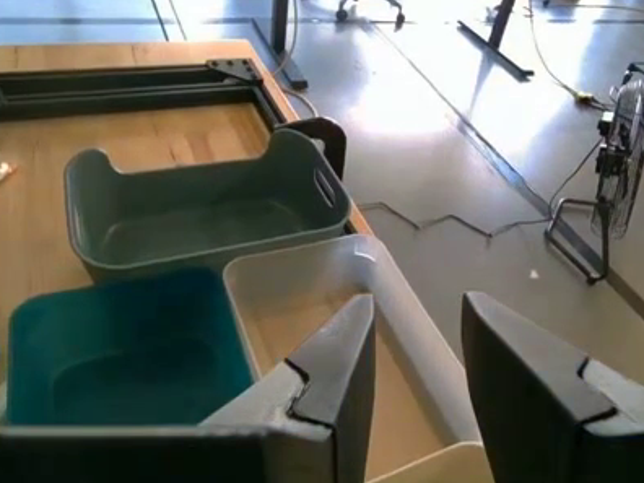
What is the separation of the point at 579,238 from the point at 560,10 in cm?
291.2

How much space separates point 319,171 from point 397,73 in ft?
8.198

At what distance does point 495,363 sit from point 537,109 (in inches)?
115.79

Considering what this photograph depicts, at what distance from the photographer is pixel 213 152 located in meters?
0.593

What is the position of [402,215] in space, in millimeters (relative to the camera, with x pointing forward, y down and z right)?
(1935, -98, 303)

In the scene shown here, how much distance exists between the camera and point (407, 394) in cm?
39.0

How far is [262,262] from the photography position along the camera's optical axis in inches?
15.65

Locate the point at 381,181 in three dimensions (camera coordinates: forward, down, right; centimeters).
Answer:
(207.4, -24.0, 24.0)

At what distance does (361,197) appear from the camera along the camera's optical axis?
1.995m

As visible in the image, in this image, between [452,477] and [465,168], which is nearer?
[452,477]

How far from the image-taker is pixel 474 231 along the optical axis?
6.246 feet

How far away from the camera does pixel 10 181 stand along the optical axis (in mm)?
521

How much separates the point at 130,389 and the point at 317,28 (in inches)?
120.78

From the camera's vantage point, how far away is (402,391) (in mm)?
391

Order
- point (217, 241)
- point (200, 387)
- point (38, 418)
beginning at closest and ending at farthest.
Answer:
point (38, 418) < point (200, 387) < point (217, 241)

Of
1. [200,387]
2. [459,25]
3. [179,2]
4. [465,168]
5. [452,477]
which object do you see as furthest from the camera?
[459,25]

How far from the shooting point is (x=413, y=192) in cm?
204.2

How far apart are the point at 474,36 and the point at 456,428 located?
3.437 m

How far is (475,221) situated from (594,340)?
1.967 feet

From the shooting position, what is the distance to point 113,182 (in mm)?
465

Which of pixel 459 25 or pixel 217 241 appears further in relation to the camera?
pixel 459 25

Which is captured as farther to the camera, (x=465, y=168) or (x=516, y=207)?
(x=465, y=168)

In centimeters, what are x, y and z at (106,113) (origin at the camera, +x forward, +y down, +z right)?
(62.2, -14.7, -24.3)
